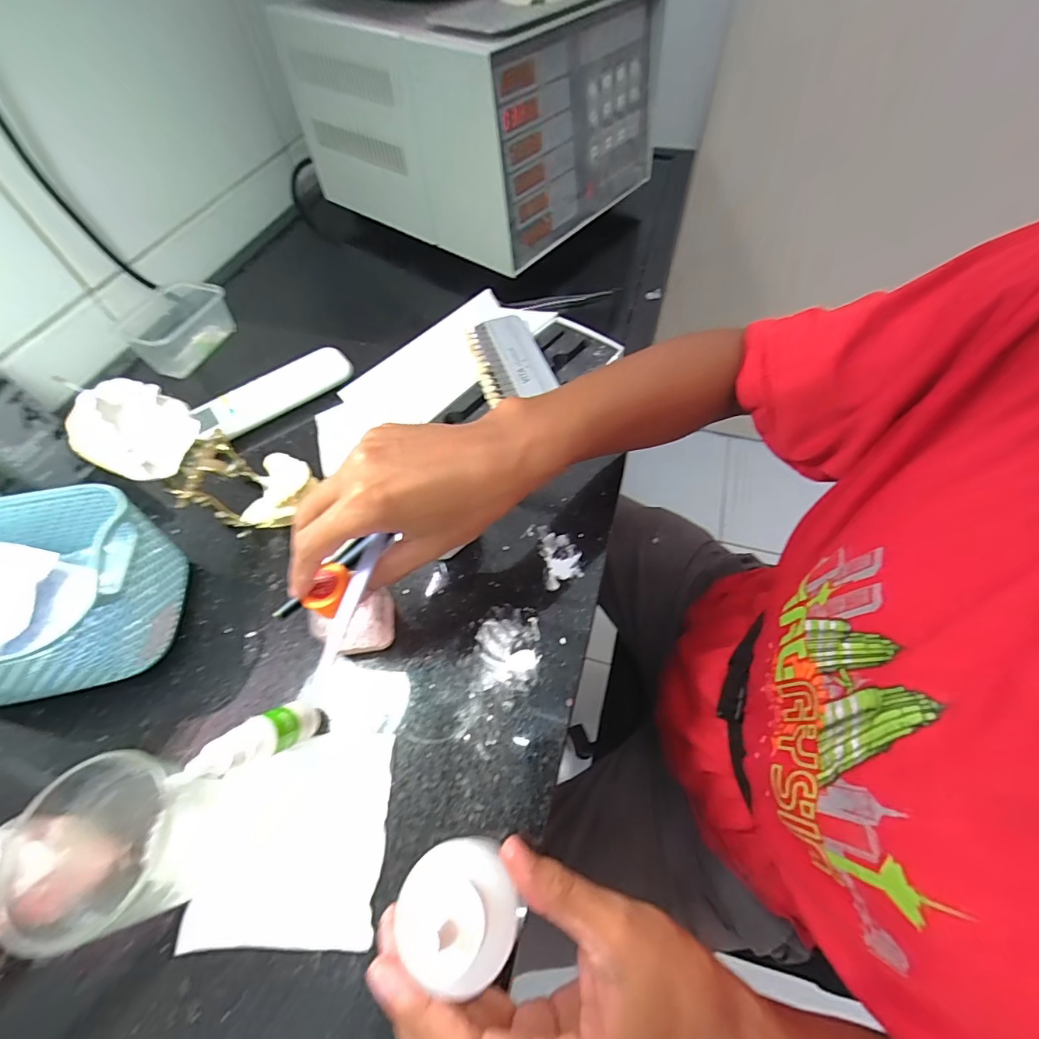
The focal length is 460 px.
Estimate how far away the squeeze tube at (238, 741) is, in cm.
25.9
